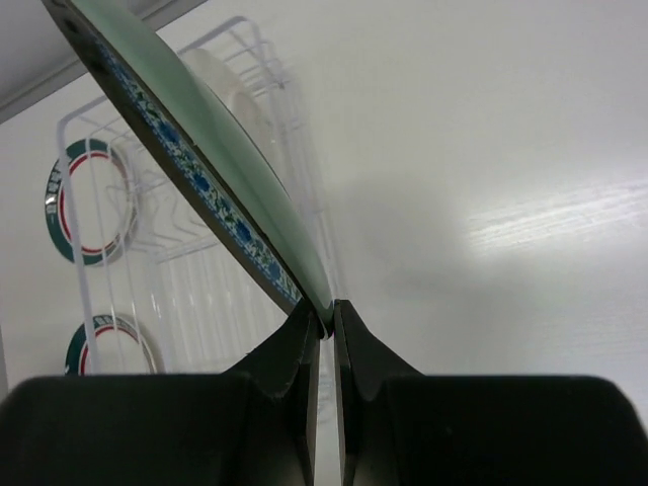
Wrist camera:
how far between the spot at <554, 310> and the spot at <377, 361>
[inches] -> It comes to 14.2 in.
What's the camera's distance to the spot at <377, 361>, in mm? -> It's about 85 mm away.
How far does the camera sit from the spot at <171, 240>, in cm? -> The spot at <171, 240> sits about 57.1 cm away.
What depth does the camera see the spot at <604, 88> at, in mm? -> I'd say 365 mm.
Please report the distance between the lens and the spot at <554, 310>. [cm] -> Somewhere near 38.0 cm.
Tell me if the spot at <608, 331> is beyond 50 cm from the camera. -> No.
